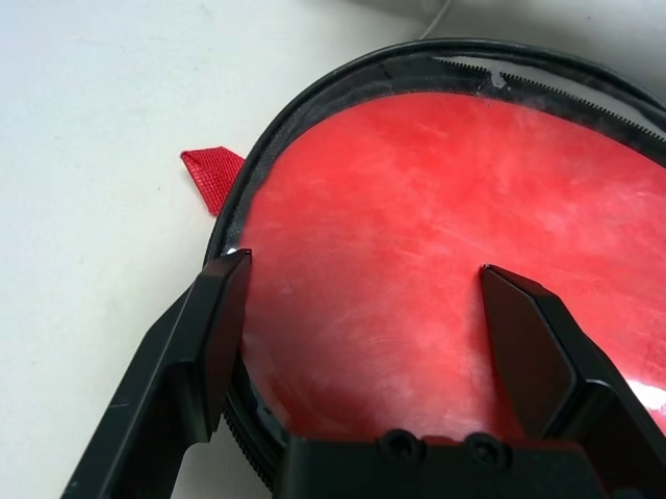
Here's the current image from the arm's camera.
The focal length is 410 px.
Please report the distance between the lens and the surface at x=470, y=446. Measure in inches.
Its depth is about 2.4 in.
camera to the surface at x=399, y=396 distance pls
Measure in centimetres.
I'd estimate 11.1 cm.
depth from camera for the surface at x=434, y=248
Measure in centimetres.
Maybe 13.1 cm.
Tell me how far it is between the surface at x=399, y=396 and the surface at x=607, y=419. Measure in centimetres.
Around 4.9 cm.
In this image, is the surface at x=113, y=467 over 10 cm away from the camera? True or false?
False
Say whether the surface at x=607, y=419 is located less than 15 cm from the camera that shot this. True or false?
True
